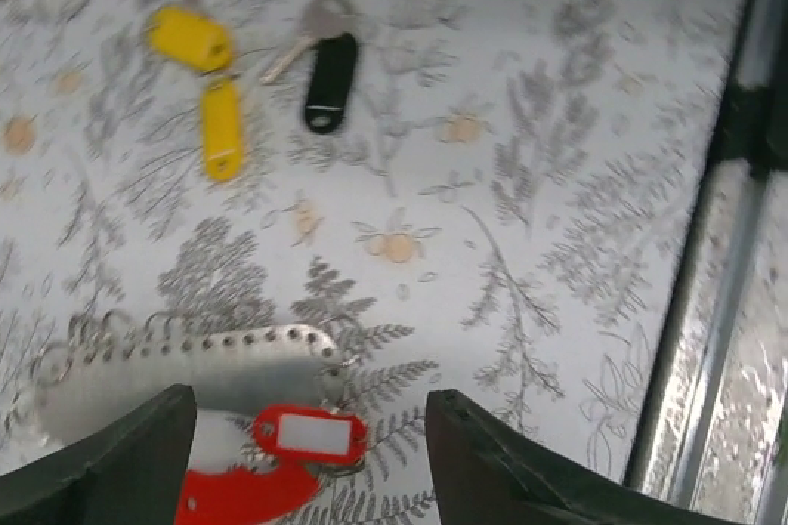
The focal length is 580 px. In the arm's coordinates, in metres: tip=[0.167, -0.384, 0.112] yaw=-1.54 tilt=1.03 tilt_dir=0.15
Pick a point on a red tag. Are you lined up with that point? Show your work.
Red tag: pixel (293, 432)
Spot straight below the gripper: (359, 403)
Offset right in the image ≈ -0.027 m
Offset up in the image ≈ -0.012 m
Image right, in the arm's axes = (cos(yaw), sin(yaw)) = (cos(-1.54), sin(-1.54)) = (0.031, -1.000)
Image up, in the arm's axes = (-sin(yaw), cos(yaw)) = (1.000, 0.031)
Move = offset right · image right + offset up · image up = -0.027 · (0.031, -1.000) + (-0.012) · (1.000, 0.031) = (-0.013, 0.027) m
Target = tip + move = (0.167, -0.384) + (-0.013, 0.027) = (0.154, -0.357) m
Distance to move = √((-0.013)² + 0.027²) = 0.030 m
Lined up (within 0.02 m)? 0.030 ≥ 0.02, so no
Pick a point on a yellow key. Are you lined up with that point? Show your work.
Yellow key: pixel (185, 36)
Spot straight below the gripper: (359, 403)
Offset right in the image ≈ -0.080 m
Offset up in the image ≈ 0.174 m
Image right, in the arm's axes = (cos(yaw), sin(yaw)) = (cos(-1.54), sin(-1.54)) = (0.031, -1.000)
Image up, in the arm's axes = (-sin(yaw), cos(yaw)) = (1.000, 0.031)
Move = offset right · image right + offset up · image up = -0.080 · (0.031, -1.000) + 0.174 · (1.000, 0.031) = (0.172, 0.085) m
Target = tip + move = (0.167, -0.384) + (0.172, 0.085) = (0.339, -0.299) m
Distance to move = √(0.172² + 0.085²) = 0.192 m
Lined up (within 0.02 m)? 0.192 ≥ 0.02, so no
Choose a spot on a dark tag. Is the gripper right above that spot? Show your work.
Dark tag: pixel (336, 55)
Spot straight below the gripper: (359, 403)
Offset right in the image ≈ -0.007 m
Offset up in the image ≈ 0.155 m
Image right, in the arm's axes = (cos(yaw), sin(yaw)) = (cos(-1.54), sin(-1.54)) = (0.031, -1.000)
Image up, in the arm's axes = (-sin(yaw), cos(yaw)) = (1.000, 0.031)
Move = offset right · image right + offset up · image up = -0.007 · (0.031, -1.000) + 0.155 · (1.000, 0.031) = (0.155, 0.012) m
Target = tip + move = (0.167, -0.384) + (0.155, 0.012) = (0.322, -0.372) m
Distance to move = √(0.155² + 0.012²) = 0.155 m
Lined up (within 0.02 m)? 0.155 ≥ 0.02, so no
